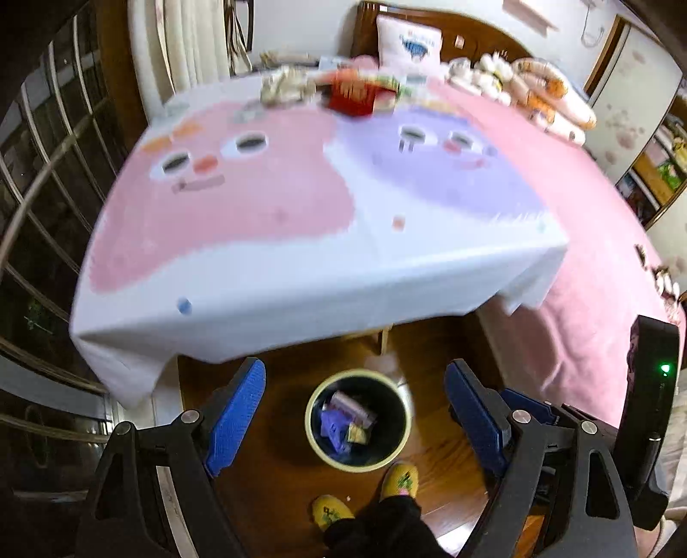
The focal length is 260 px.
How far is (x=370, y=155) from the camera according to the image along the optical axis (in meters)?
0.334

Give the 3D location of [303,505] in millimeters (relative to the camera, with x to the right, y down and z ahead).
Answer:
(-159, 659, 617)

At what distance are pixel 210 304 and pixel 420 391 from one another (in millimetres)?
797

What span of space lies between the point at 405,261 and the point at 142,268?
0.276m

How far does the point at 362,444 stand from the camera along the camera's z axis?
0.663 metres

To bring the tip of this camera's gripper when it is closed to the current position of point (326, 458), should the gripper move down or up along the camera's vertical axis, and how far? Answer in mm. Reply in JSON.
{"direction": "down", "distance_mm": 329}

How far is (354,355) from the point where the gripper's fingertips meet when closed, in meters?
0.766

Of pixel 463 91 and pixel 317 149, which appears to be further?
pixel 463 91

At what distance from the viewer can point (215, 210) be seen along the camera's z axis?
0.259 meters

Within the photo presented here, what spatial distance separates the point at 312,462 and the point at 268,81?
963 mm

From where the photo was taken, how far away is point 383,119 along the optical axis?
40.0cm

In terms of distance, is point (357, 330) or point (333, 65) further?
point (333, 65)

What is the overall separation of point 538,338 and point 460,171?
0.399 metres

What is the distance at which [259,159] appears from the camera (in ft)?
1.013

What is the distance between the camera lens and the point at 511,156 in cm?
75.4

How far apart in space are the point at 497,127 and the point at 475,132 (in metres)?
0.715

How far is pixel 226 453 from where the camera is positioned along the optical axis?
0.072 metres

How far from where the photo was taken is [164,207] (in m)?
0.255

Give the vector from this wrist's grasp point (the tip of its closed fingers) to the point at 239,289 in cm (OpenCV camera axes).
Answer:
(-10.1, -3.7, 8.9)

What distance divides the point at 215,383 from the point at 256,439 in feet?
0.726

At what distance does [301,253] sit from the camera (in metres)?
0.245

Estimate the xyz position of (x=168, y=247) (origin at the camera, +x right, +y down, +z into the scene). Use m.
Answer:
(-0.197, -0.047, 0.230)

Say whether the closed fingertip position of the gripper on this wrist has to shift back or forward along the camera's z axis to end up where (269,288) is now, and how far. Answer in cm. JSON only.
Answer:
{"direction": "forward", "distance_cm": 9.5}

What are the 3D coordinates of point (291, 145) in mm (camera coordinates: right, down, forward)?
(-89, -206, 329)

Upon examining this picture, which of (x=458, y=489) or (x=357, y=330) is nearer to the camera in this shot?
(x=357, y=330)

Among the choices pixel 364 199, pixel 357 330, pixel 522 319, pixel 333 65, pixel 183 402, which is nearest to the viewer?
pixel 364 199

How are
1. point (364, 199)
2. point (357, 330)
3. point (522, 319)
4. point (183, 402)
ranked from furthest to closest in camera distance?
point (183, 402) → point (522, 319) → point (357, 330) → point (364, 199)
